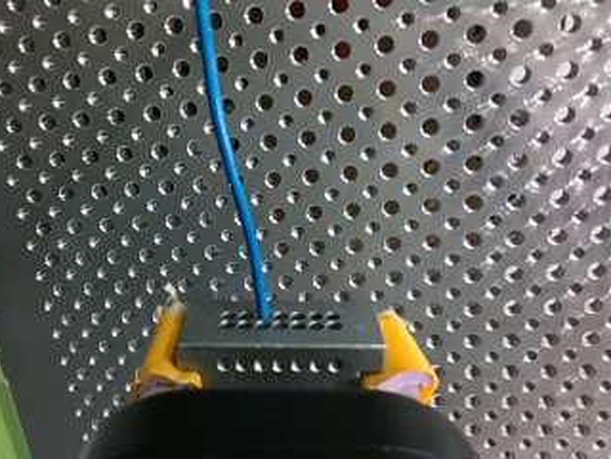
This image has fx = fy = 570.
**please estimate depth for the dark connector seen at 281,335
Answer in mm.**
112 millimeters

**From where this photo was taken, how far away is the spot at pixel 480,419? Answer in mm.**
340 millimeters

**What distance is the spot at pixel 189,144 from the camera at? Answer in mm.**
302 millimeters

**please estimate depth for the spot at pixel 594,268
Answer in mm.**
303 millimeters

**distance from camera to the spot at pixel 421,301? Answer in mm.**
318 millimeters

